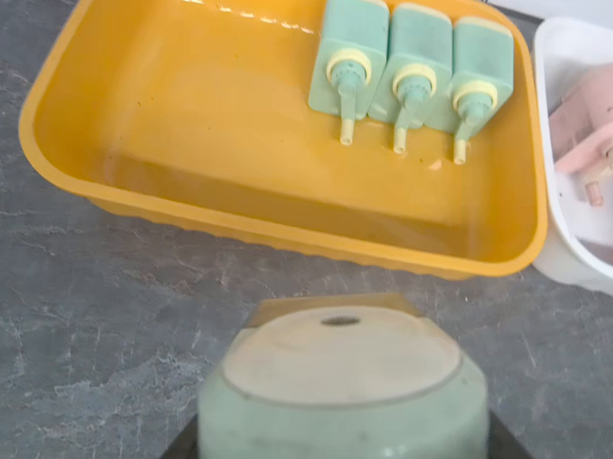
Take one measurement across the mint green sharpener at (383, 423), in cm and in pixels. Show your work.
True size ≈ 5.4 cm
Opposite edges: (197, 423), (489, 423)
Size in the image = 489 − 197 = 292 px
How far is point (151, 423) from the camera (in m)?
0.250
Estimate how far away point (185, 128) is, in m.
0.330
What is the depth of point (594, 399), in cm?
31.3
